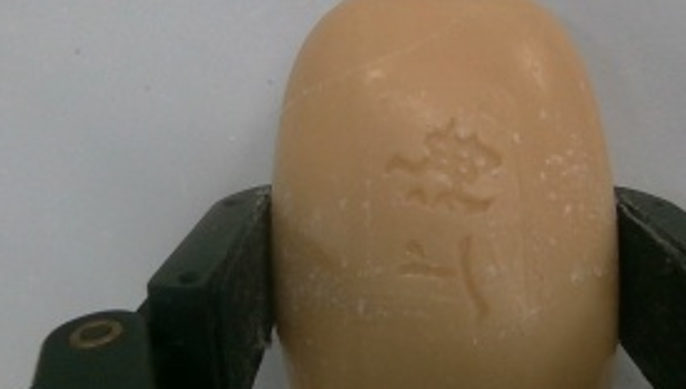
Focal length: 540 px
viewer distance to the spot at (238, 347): 7.5 centimetres.
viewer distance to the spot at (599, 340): 7.6 centimetres.
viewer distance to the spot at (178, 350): 6.9 centimetres.
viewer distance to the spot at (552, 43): 8.2 centimetres.
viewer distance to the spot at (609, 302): 7.8 centimetres.
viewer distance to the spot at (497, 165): 7.4 centimetres.
